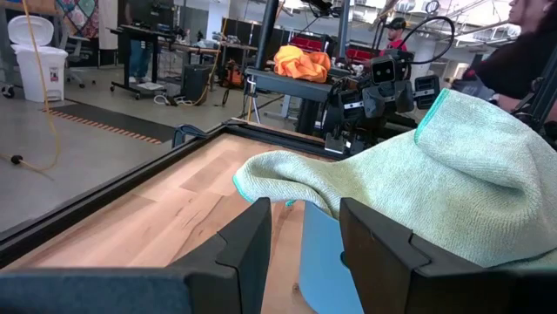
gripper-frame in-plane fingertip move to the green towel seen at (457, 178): Right 14.0 cm, down 4.1 cm.
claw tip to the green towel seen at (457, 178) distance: 19.1 cm.
